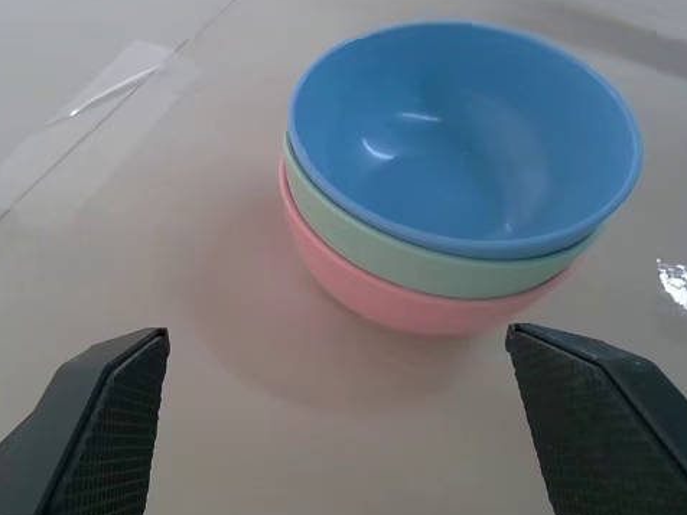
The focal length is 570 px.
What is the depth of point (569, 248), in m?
0.194
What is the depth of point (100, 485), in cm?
6.8
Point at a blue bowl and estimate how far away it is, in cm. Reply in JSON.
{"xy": [465, 137], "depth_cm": 28.0}
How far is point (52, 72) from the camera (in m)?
0.351
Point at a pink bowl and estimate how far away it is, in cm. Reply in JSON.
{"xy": [400, 307], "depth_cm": 21.0}
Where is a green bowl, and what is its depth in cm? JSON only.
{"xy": [400, 263], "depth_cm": 19.3}
